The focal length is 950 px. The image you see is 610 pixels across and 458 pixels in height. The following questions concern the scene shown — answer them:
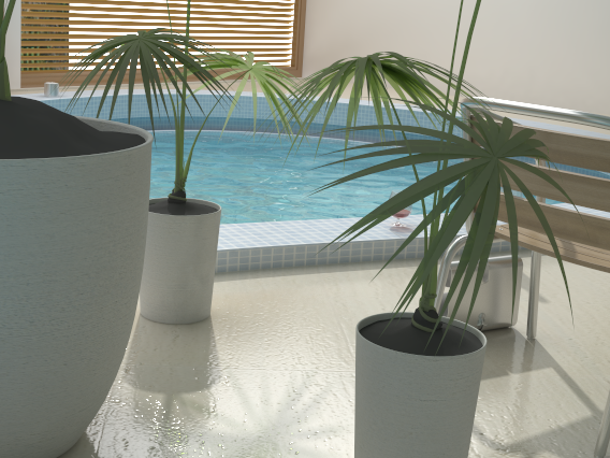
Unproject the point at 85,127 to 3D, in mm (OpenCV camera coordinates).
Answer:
(-453, -209, 1941)

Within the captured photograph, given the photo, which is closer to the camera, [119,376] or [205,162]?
[119,376]

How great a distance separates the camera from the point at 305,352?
261 cm

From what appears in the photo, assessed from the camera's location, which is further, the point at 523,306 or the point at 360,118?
the point at 360,118

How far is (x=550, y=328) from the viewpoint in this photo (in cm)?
294

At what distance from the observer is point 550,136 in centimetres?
219

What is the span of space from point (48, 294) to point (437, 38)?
9399mm

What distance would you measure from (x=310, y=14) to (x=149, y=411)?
9971 millimetres

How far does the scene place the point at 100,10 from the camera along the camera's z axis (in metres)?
9.58

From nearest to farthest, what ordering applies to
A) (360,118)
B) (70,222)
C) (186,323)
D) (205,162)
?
1. (70,222)
2. (186,323)
3. (205,162)
4. (360,118)

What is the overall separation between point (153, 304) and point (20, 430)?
997 millimetres

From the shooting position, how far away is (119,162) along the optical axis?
173 centimetres

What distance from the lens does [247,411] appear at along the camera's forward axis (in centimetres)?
221

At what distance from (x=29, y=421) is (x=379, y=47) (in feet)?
32.0

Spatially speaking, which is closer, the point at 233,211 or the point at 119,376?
the point at 119,376

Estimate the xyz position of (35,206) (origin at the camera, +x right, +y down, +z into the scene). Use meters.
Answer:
(-0.46, -0.04, 1.61)

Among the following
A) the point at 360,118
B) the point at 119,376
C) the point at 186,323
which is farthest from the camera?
the point at 360,118

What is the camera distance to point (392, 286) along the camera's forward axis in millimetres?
3262

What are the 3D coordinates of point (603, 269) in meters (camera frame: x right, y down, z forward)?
(0.70, 0.09, 2.29)

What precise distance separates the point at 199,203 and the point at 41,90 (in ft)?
20.4

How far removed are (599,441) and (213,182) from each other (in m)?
4.35

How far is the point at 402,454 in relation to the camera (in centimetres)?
177

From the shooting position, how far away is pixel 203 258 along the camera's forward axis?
2727 mm
